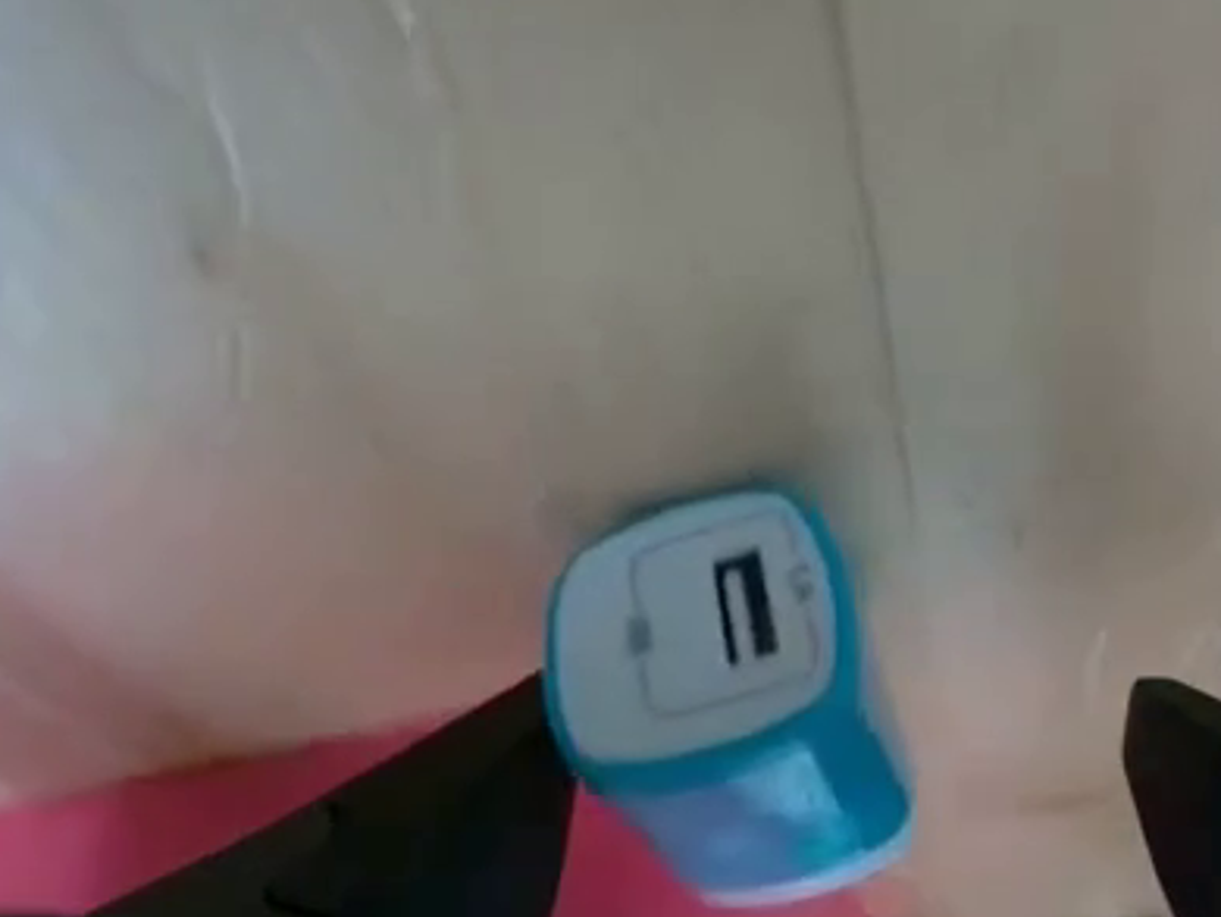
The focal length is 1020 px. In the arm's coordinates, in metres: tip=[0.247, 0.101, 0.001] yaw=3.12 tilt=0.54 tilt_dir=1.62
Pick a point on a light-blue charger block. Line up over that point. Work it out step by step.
Light-blue charger block: pixel (715, 696)
Spot straight below the gripper: (859, 716)
Offset right in the picture ≈ -0.014 m
Offset up in the picture ≈ 0.022 m
Picture right, in the arm's axes = (cos(yaw), sin(yaw)) = (cos(3.12), sin(3.12)) = (-1.000, 0.022)
Picture up, in the arm's axes = (-sin(yaw), cos(yaw)) = (-0.022, -1.000)
Move = offset right × picture right + offset up × picture up = -0.014 × (-1.000, 0.022) + 0.022 × (-0.022, -1.000) = (0.014, -0.022) m
Goal = tip + move = (0.247, 0.101) + (0.014, -0.022) = (0.261, 0.079) m
Distance to move = √(0.014² + (-0.022)²) = 0.026 m
Lined up already (within 0.02 m)? 0.026 ≥ 0.02, so no
